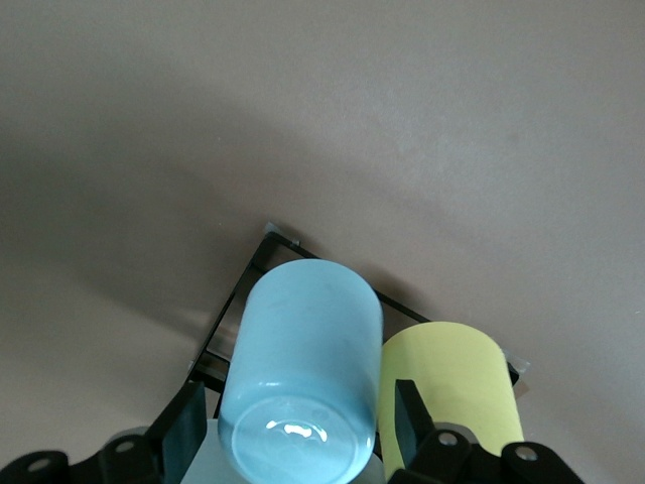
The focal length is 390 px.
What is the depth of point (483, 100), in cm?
26.3
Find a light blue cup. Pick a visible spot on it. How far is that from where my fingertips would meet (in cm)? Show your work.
Where the fingertips would meet: pixel (301, 394), depth ≈ 16.4 cm
Light blue cup: pixel (298, 410), depth ≈ 14.1 cm
Forward = object depth - fingertip depth = 14.1 - 16.4 = -2.3 cm
Right of the fingertips ≈ 0.1 cm
Down from the fingertips ≈ -0.3 cm
Total distance = √(forward² + right² + down²) = √((-2.3)² + 0.1² + (-0.3)²) = 2.3 cm
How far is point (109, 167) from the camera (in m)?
0.27
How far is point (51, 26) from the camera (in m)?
0.24
